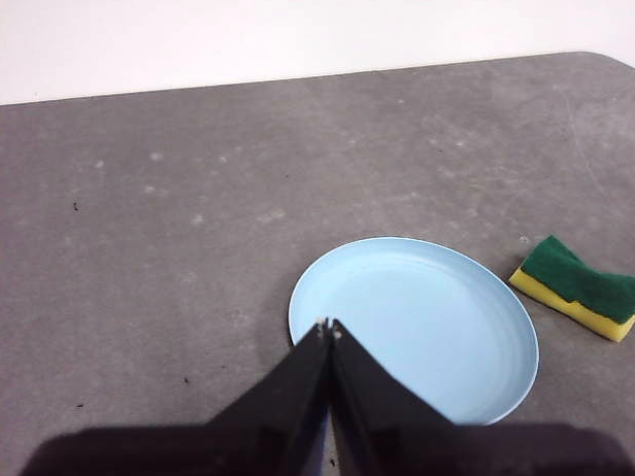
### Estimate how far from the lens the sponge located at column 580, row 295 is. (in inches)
16.6 inches.

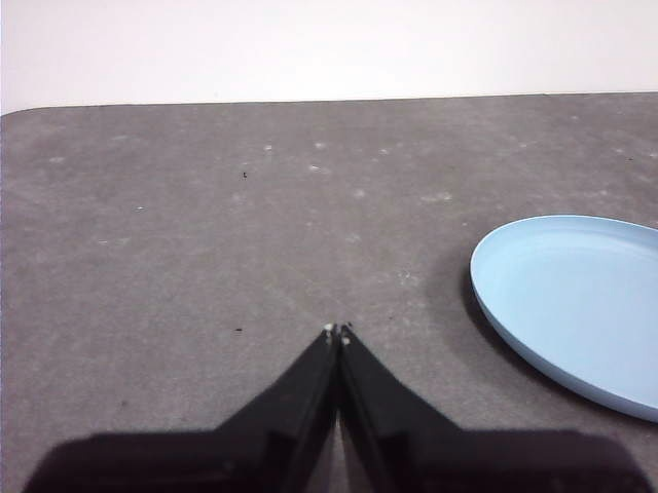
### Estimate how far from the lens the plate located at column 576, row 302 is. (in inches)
13.0 inches.

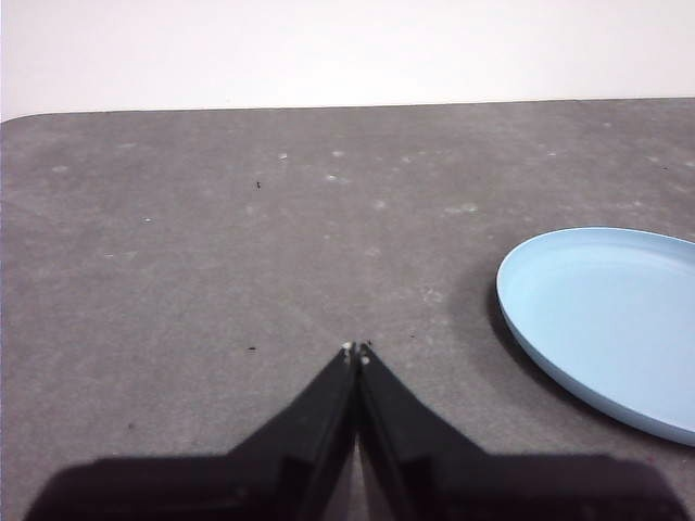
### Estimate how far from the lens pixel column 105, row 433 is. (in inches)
9.9 inches.

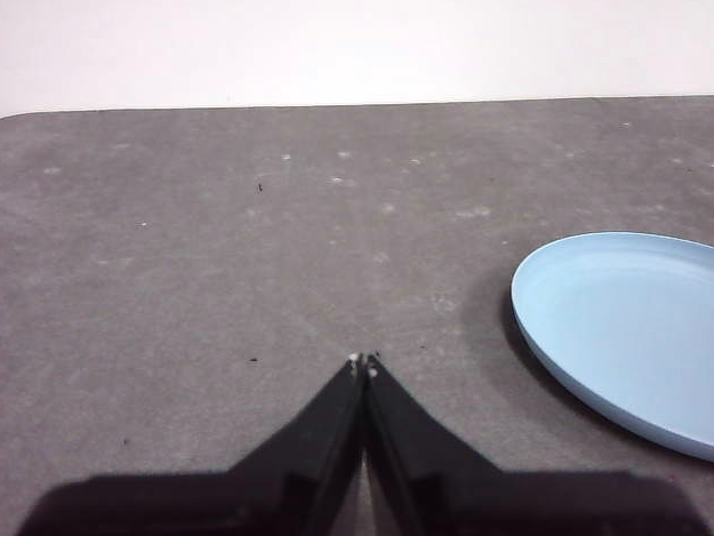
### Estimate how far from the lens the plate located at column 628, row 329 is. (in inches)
12.9 inches.

